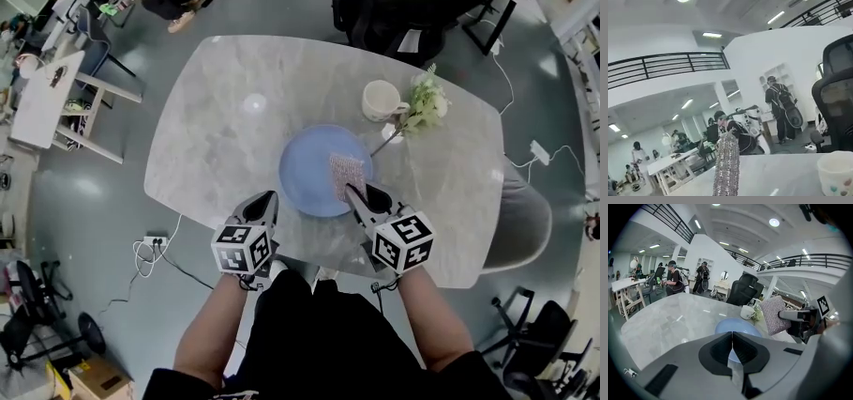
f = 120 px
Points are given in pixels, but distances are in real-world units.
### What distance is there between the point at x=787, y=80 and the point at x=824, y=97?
10.5 ft

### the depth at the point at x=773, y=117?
12.1 ft

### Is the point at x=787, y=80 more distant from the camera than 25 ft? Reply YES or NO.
NO

